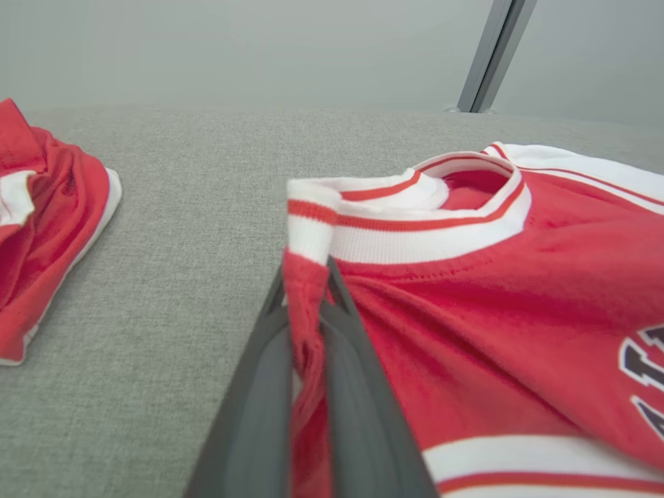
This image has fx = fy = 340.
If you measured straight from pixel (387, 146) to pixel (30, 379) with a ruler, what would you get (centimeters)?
about 24.8 cm

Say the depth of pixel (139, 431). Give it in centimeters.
about 11.8 cm

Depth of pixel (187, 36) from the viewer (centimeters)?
about 51.0 cm

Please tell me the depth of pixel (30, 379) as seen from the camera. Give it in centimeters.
about 12.6 cm

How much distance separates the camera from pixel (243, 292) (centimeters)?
about 15.9 cm

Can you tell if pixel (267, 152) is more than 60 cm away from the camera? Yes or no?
no

